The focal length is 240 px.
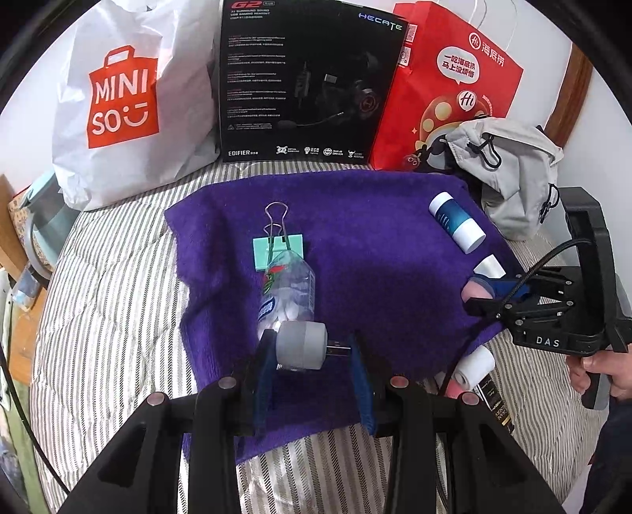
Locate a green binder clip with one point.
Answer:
[277,250]

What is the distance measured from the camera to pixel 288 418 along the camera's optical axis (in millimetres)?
138

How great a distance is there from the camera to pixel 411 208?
10.90 inches

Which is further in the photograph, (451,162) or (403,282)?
(451,162)

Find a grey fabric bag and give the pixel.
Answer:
(514, 174)

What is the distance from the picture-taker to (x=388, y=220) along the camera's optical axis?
0.26 metres

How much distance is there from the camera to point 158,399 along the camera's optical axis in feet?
0.20

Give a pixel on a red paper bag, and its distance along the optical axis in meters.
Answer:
(454, 90), 0.208 meters

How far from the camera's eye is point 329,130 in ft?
0.91

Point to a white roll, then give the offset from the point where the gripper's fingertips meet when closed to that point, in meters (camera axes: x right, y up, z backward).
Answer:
(473, 365), offset (0.125, -0.036, -0.017)

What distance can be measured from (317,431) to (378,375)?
91mm

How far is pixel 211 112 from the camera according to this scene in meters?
0.22

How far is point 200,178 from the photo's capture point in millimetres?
268

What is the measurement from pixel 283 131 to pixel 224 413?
305mm

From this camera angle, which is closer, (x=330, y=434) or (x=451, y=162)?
(x=330, y=434)

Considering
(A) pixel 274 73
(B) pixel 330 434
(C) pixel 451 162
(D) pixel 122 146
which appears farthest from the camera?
(C) pixel 451 162

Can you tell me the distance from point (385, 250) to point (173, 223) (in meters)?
0.20

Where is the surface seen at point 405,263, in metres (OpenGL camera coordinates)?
(0.091, 0.010, -0.225)

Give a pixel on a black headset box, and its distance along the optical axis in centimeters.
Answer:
(308,79), 21.3 centimeters

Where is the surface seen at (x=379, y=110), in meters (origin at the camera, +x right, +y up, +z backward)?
(0.088, 0.214, -0.256)

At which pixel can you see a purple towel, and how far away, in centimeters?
(375, 246), 23.2 centimeters

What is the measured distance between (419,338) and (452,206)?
165 mm

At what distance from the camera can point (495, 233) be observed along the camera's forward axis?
240 mm
